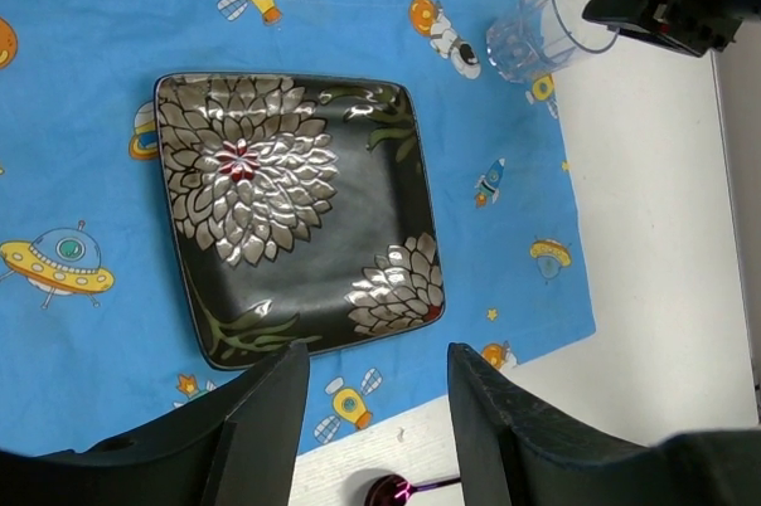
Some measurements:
Q1. Along the gripper's pointing direction, how far is the fingertip plane from the plate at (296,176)?
(A) 952 mm
(B) 208 mm
(C) 445 mm
(D) 2036 mm
A1. B

Q2. What side-to-side motion aligns the claw with the plate?
(A) 63 mm left
(B) 63 mm right
A2. A

Q3. Would you say the blue cloth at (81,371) is left or right of the gripper?
(A) left
(B) right
A3. A

Q4. How much farther forward along the gripper's pointing direction is the blue cloth than the fingertips?
(A) 28 mm
(B) 44 mm
(C) 69 mm
(D) 17 mm
A4. C

